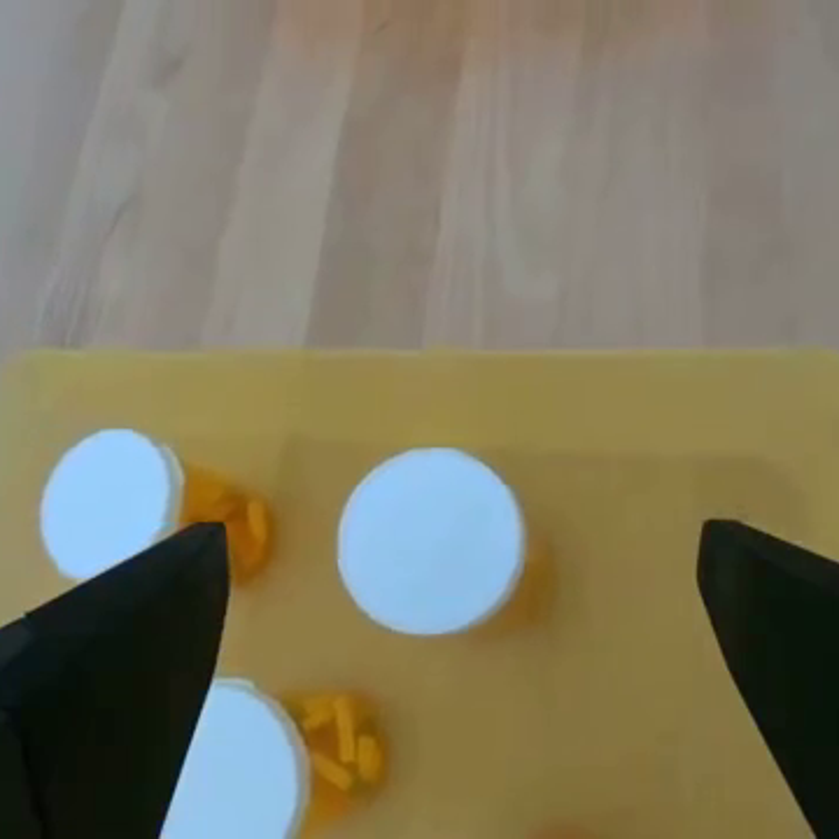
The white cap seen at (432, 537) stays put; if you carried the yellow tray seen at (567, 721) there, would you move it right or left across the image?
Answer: left
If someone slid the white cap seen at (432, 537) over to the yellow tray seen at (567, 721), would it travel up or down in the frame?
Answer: down
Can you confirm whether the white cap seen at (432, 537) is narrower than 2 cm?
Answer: no
